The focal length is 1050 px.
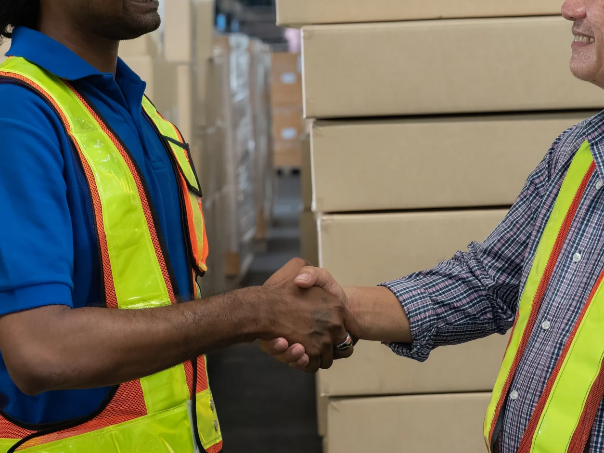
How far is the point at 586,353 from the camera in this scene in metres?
1.43

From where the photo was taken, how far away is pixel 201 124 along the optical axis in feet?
22.6

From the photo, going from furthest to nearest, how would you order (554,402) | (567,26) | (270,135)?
(270,135) → (567,26) → (554,402)

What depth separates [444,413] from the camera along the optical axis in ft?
9.04

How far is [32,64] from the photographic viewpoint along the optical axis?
1612mm

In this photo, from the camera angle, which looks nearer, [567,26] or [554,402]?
[554,402]

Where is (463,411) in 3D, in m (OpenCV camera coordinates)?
(0.42, 0.48, 2.75)

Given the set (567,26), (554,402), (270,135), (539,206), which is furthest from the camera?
(270,135)

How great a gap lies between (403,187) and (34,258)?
1.41m

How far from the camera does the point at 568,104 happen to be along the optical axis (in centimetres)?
263

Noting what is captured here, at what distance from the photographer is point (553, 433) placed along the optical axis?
1.46 metres

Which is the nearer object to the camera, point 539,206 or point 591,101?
point 539,206

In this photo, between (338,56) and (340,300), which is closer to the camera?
(340,300)

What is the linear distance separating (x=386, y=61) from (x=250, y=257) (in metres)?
7.20

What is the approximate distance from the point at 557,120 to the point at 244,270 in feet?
22.0

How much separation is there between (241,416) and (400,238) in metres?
3.52

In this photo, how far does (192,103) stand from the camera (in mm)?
6291

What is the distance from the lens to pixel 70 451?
60.6 inches

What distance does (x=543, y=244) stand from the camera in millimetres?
1638

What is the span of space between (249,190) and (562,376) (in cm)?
891

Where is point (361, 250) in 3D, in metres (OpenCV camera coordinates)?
(0.15, 0.06, 2.67)

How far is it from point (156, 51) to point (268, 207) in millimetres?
7544

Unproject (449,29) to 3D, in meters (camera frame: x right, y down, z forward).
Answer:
(0.37, -0.49, 2.61)
